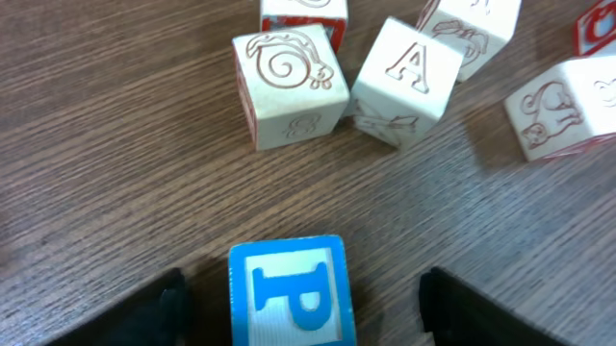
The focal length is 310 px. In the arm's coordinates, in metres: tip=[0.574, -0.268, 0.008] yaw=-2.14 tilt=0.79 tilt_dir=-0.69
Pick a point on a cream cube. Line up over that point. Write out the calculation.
Cream cube: pixel (472, 24)
Going straight down, the gripper lands at: (305, 284)
Offset right in the picture: about 0.059 m
Offset up in the picture: about 0.093 m
Picture right, in the arm's axes = (cos(yaw), sin(yaw)) = (cos(-2.14), sin(-2.14)) = (-0.539, -0.842)
Picture up, in the arm's axes = (-sin(yaw), cos(yaw)) = (0.842, -0.539)
Move = offset right * picture right + offset up * picture up = 0.059 * (-0.539, -0.842) + 0.093 * (0.842, -0.539) = (0.047, -0.100) m
Target = tip + move = (0.574, -0.268) + (0.047, -0.100) = (0.621, -0.368) m
Length of the move = sqrt(0.047^2 + (-0.100)^2) = 0.110 m
Lined up to begin with (within 0.02 m)? 0.110 >= 0.02, so no
